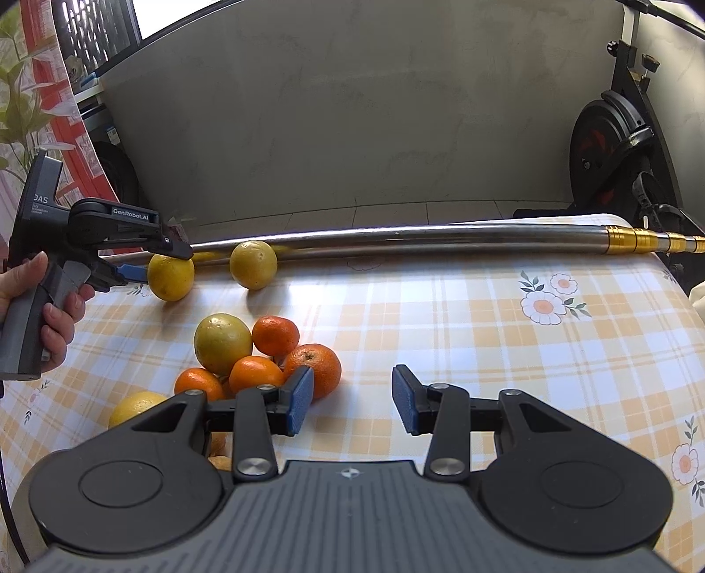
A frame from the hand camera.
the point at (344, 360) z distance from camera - 9.3 inches
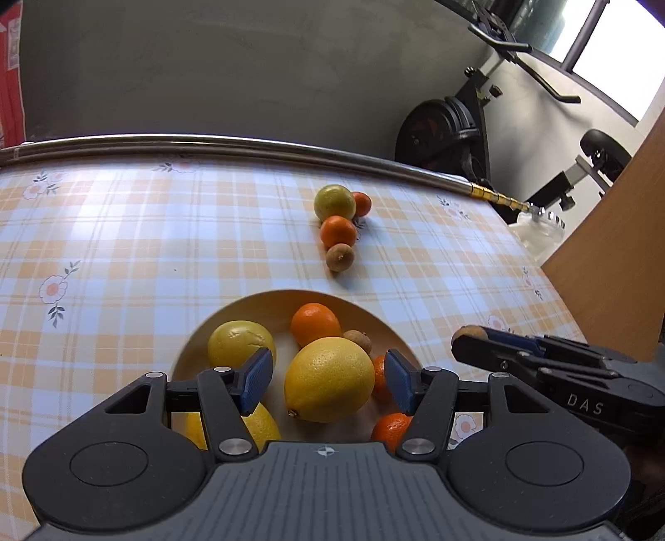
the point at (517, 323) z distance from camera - 14.4 inches
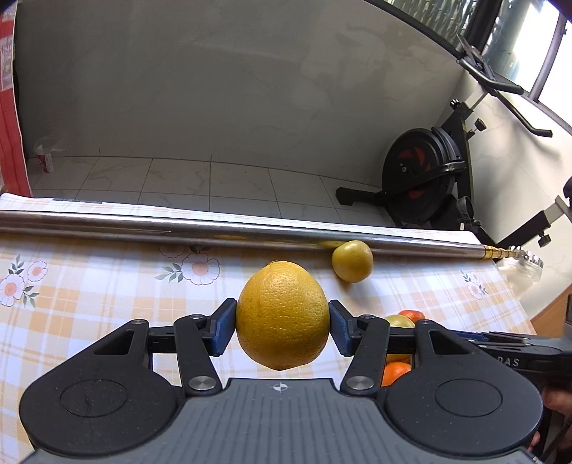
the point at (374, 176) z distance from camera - 59.2 inches
